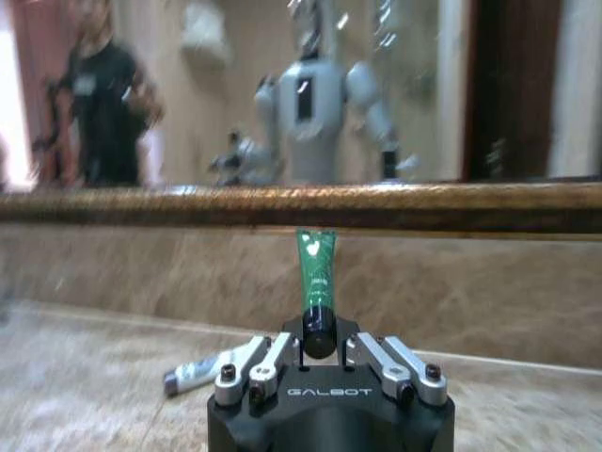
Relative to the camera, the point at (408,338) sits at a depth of 40 cm.
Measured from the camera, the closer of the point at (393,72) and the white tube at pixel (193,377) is the white tube at pixel (193,377).
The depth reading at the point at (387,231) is 40 cm.
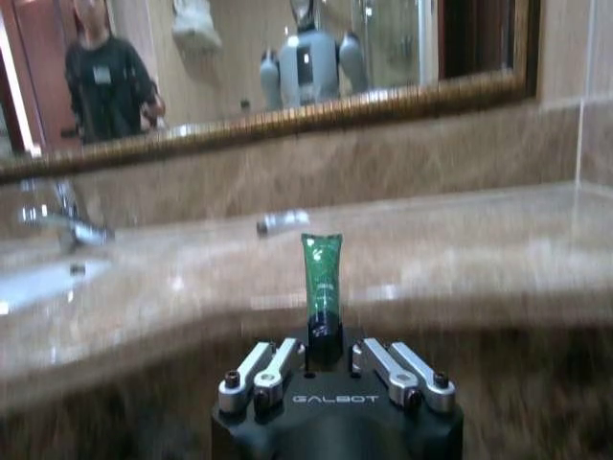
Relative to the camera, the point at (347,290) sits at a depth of 35 cm.
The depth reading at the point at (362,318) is 34 cm.
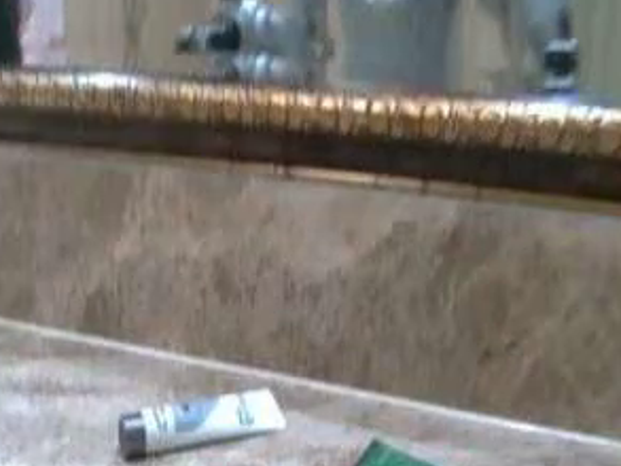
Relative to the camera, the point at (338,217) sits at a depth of 51 cm.
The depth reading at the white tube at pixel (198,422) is 45 cm.
